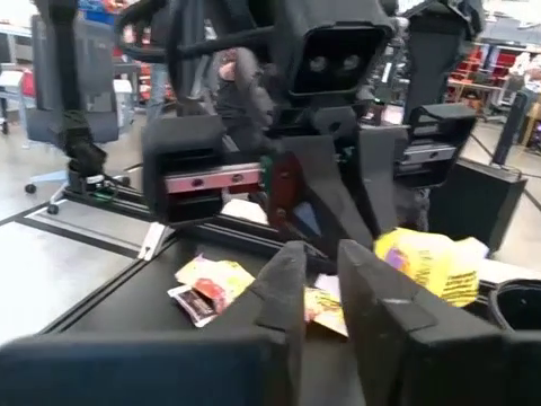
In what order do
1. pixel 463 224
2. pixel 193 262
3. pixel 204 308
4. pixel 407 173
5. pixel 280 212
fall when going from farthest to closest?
pixel 463 224 → pixel 193 262 → pixel 204 308 → pixel 407 173 → pixel 280 212

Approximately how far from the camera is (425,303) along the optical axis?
0.220 feet

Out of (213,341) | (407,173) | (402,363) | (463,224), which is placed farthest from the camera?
(463,224)

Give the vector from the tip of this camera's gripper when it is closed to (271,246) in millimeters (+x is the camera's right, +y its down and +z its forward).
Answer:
(-13, 55, 515)

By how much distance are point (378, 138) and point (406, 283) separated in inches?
4.73

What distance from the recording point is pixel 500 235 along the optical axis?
2330mm

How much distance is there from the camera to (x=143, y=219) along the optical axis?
2.300ft

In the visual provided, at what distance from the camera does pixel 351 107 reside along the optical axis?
7.98 inches

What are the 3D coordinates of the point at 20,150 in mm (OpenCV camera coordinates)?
(-2182, -460, 3256)

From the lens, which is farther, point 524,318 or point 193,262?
point 193,262

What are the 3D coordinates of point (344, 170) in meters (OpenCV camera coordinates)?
(0.038, -0.017, 0.189)

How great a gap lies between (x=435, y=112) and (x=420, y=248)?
0.361ft

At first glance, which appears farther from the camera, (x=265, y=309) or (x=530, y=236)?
(x=530, y=236)

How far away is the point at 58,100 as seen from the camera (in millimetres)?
659

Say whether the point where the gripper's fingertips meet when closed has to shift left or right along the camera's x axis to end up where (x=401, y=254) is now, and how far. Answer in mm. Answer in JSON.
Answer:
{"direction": "right", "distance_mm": 35}

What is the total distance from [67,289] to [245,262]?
144.8cm

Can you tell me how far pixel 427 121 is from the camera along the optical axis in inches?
8.24

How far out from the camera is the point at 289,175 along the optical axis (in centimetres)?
18.2

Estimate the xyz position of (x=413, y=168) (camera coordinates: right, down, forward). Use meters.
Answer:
(0.090, -0.022, 0.229)

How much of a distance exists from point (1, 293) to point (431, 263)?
197.7cm

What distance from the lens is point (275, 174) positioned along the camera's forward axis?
183 mm

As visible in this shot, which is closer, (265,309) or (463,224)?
(265,309)

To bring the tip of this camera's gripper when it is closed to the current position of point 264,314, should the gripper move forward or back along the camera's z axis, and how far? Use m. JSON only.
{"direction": "back", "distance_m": 0.045}

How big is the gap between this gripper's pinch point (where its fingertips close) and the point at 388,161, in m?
0.09

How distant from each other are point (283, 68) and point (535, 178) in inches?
196.97

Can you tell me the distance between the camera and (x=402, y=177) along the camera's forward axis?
0.754 ft

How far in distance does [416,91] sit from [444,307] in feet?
1.59
